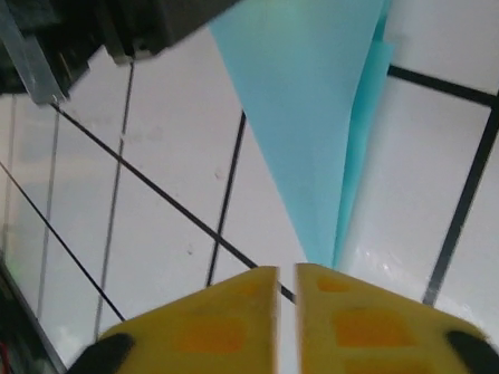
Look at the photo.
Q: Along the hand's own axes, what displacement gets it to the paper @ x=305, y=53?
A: right 0.9 cm, up 2.1 cm and forward 9.7 cm
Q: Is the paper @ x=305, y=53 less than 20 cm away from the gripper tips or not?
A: yes
